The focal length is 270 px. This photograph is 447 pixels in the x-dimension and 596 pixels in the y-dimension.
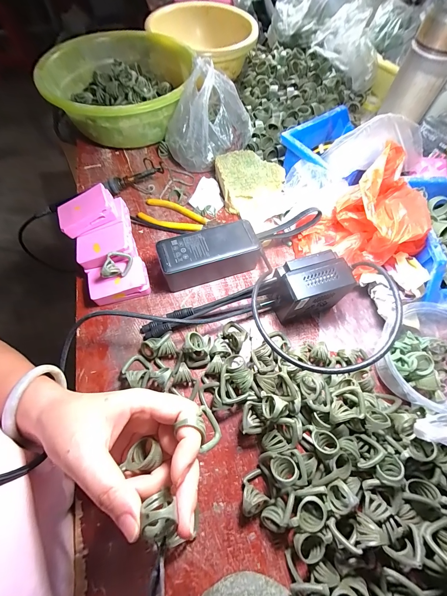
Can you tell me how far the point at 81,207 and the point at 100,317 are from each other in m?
0.145

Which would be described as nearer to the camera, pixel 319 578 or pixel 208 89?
pixel 319 578

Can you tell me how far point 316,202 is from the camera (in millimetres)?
388

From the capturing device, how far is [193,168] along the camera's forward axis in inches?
18.47

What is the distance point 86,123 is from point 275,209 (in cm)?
33.7

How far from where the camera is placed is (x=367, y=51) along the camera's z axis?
1.845 feet

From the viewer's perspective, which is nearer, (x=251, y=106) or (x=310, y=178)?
(x=310, y=178)

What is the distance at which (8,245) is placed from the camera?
4.403ft

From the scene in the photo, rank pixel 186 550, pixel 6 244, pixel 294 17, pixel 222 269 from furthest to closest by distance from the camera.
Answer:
pixel 6 244 → pixel 294 17 → pixel 222 269 → pixel 186 550

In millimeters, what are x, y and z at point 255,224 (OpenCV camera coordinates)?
(52, -120, 435)

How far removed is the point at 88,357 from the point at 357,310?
0.349 meters

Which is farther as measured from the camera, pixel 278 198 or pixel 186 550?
pixel 278 198

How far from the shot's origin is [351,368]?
7.88 inches

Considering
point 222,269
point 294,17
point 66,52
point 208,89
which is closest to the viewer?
point 222,269

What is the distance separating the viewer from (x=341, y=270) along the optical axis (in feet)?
0.976

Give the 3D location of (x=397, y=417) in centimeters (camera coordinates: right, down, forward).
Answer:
(16.5, 11.4, 25.3)

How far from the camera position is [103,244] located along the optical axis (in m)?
0.344

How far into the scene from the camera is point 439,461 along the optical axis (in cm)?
25.1

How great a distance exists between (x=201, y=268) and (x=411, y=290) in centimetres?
24.5

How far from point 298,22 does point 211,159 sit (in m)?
0.451

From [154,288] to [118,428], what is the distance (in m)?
0.204

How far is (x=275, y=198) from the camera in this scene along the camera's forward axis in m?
0.405

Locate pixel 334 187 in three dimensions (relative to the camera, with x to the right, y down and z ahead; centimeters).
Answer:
(15.7, -15.7, 37.6)
